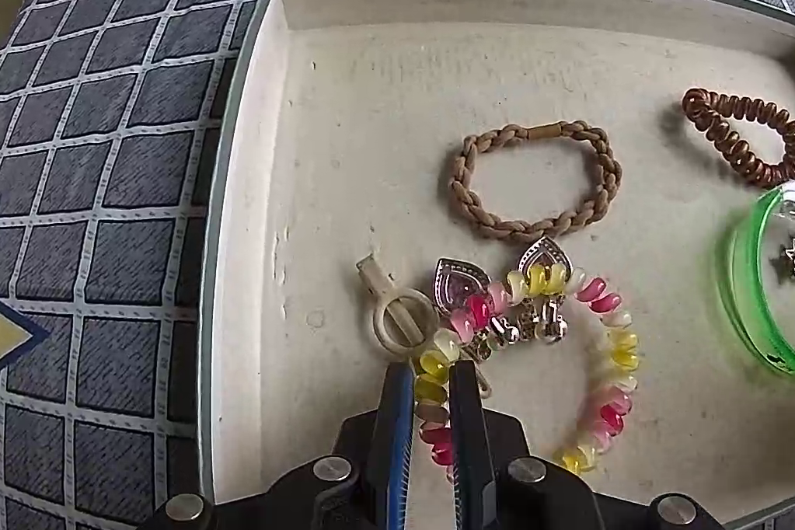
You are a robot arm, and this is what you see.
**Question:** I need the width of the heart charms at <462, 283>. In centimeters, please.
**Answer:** 1.5 cm

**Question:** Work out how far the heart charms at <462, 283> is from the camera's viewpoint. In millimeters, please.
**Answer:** 145 mm

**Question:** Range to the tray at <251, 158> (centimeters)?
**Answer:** 14.9 cm

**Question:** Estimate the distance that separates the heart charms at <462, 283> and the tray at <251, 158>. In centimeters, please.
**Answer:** 8.0 cm

